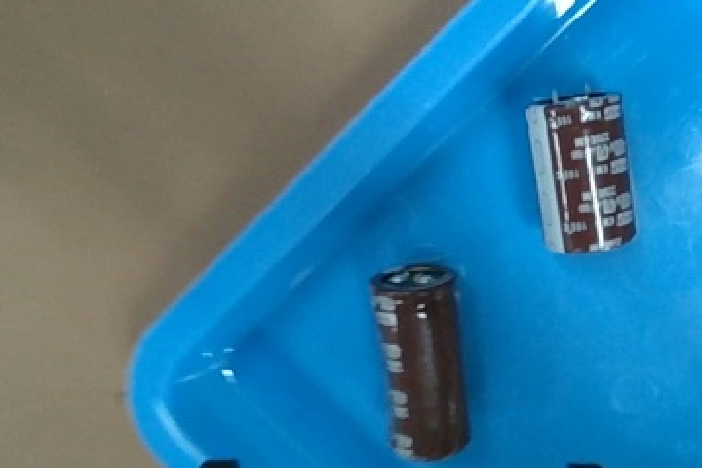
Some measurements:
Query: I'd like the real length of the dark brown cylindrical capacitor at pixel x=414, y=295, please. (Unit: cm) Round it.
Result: 6 cm
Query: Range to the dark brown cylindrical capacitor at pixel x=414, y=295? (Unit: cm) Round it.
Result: 24 cm
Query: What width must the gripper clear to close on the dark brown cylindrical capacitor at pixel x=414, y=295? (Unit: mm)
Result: 25 mm
